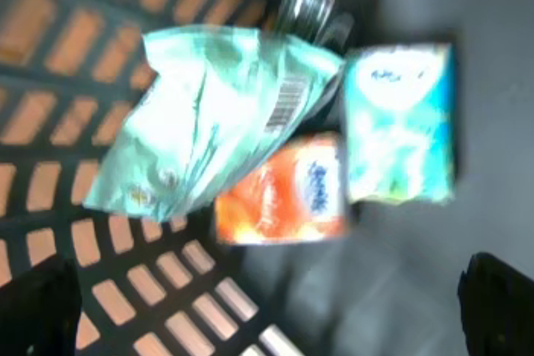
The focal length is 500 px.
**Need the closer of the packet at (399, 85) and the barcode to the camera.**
the barcode

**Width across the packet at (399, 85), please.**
0.05 metres

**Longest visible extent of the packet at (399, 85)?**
0.07 metres

